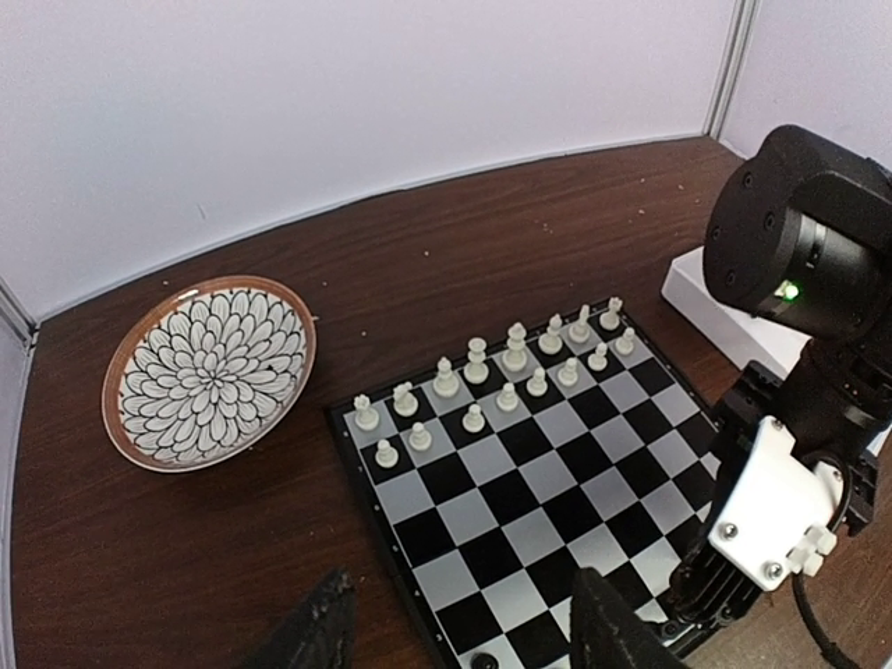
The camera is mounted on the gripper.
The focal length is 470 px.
1. Find the left/right offset of the round patterned plate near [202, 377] relative to the tips of the gripper. Round it.
23 centimetres to the left
2. Relative to the gripper, is the board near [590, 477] on the left? Answer yes or no.
No
3. Advance the TCP 13 centimetres along its approach direction: would it remain short of the board? Answer yes or no.
Yes
